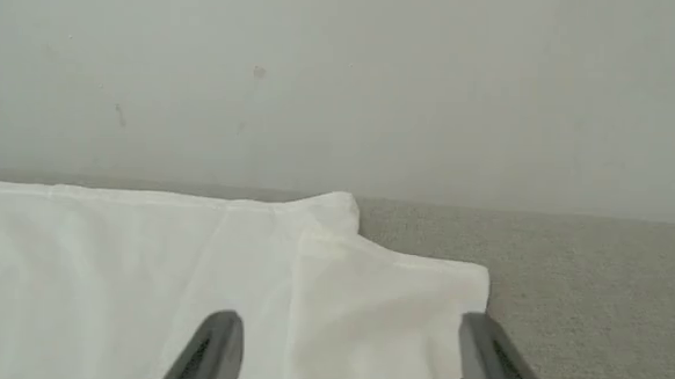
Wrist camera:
Next, the distance between the point at (x=98, y=313) and the point at (x=333, y=223).
A: 28 inches
B: 5 inches
C: 16 inches
D: 9 inches
Answer: B
The point at (x=428, y=190) further away than the point at (x=442, y=225)?
A: No
B: Yes
Answer: B
what is distance of the point at (x=98, y=313) to the camera
A: 6 inches
B: 10 inches
Answer: B
Give me the range from the camera to the point at (x=182, y=308).
A: 5 inches
B: 21 inches
C: 47 inches
D: 10 inches
Answer: D
The point at (x=333, y=223) closer than the point at (x=652, y=19)?
A: No
B: Yes
Answer: B
does the point at (x=603, y=1) exceed 10 inches in distance from the camera
A: No
B: Yes
Answer: B
Report the point-to-point distance between the point at (x=442, y=225) and the point at (x=182, y=308).
A: 47 inches
B: 24 inches
C: 6 inches
D: 13 inches
Answer: C
